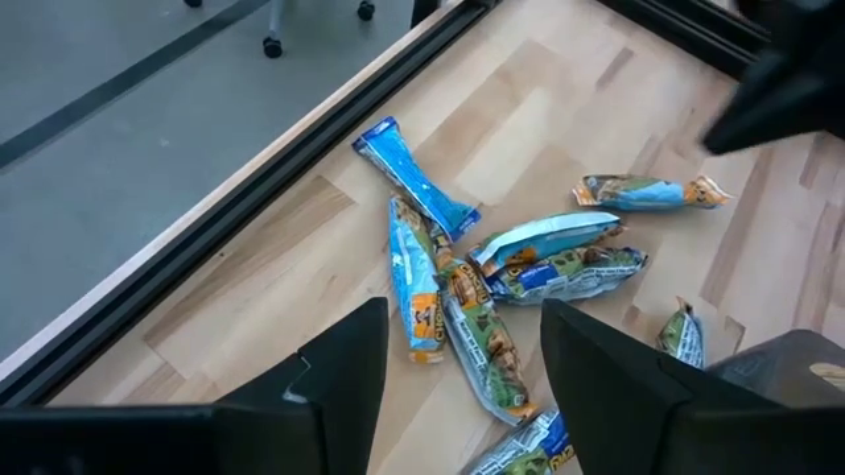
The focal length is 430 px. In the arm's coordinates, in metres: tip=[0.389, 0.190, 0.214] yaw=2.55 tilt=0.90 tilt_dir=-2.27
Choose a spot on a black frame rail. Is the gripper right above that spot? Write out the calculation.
Black frame rail: at (69, 354)
Going straight down, the gripper lands at: (403, 426)
Gap right in the image ≈ -0.208 m
Gap up in the image ≈ 0.036 m
Image right, in the arm's axes = (cos(yaw), sin(yaw)) = (cos(2.55), sin(2.55)) = (-0.830, 0.558)
Image up, in the arm's axes = (-sin(yaw), cos(yaw)) = (-0.558, -0.830)
Move = gap right · image right + gap up · image up = -0.208 · (-0.830, 0.558) + 0.036 · (-0.558, -0.830) = (0.153, -0.146) m
Target = tip + move = (0.389, 0.190) + (0.153, -0.146) = (0.542, 0.044) m
Length of the move = √(0.153² + (-0.146)²) = 0.211 m
Lined up (within 0.02 m)? 0.211 ≥ 0.02, so no
